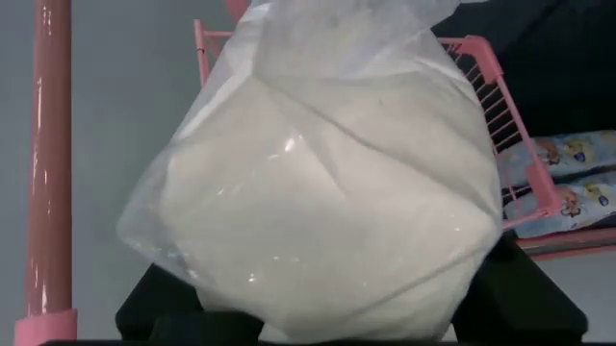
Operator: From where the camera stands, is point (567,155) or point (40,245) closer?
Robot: point (40,245)
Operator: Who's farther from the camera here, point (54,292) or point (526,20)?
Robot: point (526,20)
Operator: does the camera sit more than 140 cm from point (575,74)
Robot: No.
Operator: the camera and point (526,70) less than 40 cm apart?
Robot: No.
